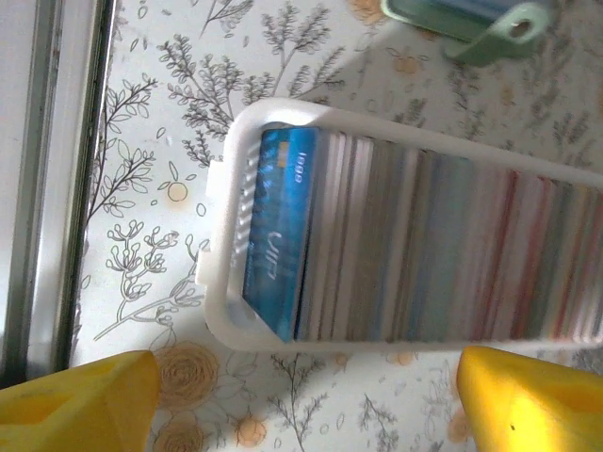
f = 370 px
If we want the gripper farther from the credit cards at pixel [424, 249], do we nudge it right or left?
left
Is the blue card at pixel [278, 249] at a distance of more than 50 mm from the gripper's fingertips, in a straight line?
yes
